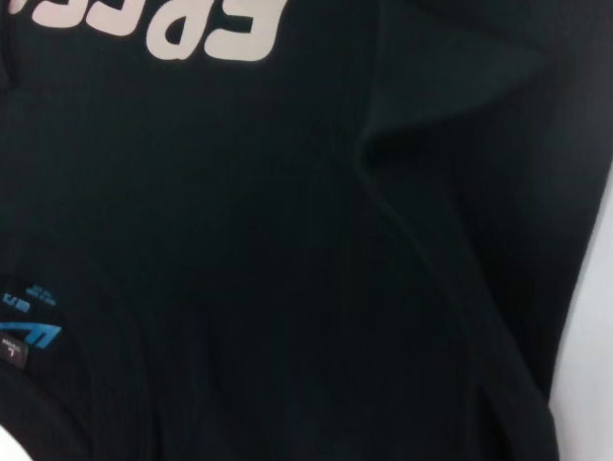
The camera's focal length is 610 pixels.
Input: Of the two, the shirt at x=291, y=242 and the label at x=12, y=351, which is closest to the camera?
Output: The shirt.
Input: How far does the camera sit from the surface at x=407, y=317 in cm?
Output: 23 centimeters.
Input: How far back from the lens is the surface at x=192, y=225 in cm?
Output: 27 centimeters.
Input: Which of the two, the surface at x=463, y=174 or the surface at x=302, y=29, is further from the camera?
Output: The surface at x=302, y=29.
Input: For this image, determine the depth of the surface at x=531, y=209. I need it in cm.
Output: 21 centimeters.
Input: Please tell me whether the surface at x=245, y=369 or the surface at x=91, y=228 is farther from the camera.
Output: The surface at x=91, y=228.
